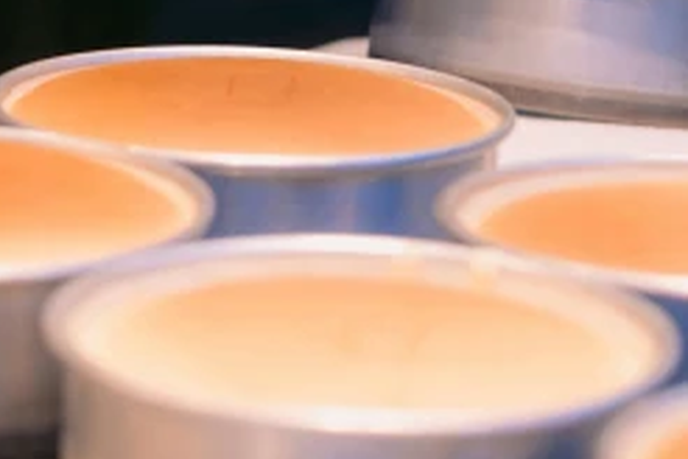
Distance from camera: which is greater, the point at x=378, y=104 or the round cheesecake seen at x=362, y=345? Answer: point at x=378, y=104
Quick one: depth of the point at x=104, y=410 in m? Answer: 1.36
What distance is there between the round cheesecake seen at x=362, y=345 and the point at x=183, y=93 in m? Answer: 0.26
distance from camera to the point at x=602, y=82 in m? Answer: 1.88
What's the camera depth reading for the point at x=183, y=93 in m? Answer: 1.67
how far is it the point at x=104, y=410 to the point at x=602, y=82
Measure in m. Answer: 0.57
